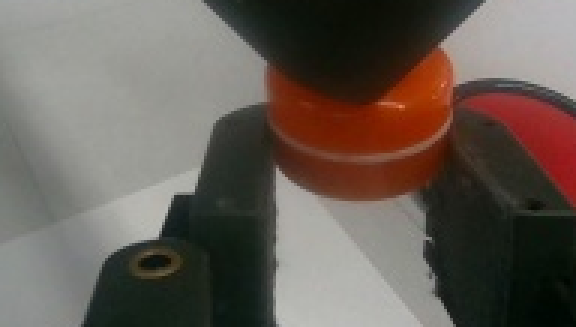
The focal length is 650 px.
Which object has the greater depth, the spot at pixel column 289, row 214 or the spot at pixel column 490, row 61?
spot at pixel column 490, row 61
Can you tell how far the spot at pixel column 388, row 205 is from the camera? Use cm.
20.1
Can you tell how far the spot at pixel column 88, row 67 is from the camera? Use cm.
23.0
